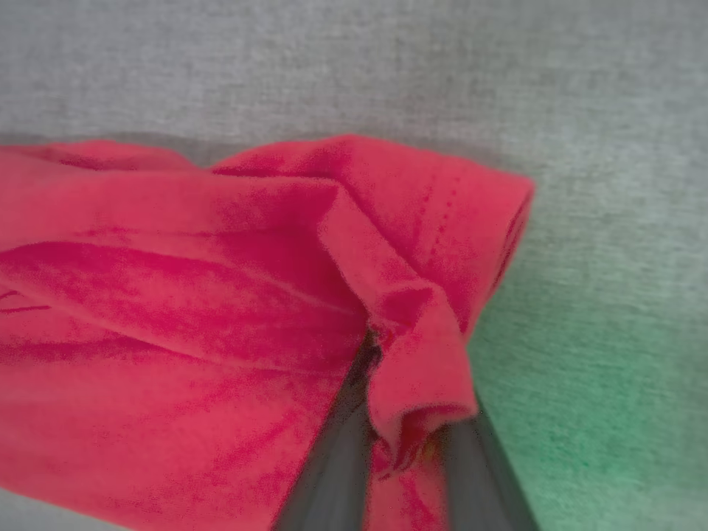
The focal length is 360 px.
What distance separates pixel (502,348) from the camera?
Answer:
Roughly 88 millimetres.
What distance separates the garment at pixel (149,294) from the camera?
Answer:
Roughly 107 millimetres.
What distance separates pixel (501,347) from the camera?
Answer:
Roughly 88 millimetres.
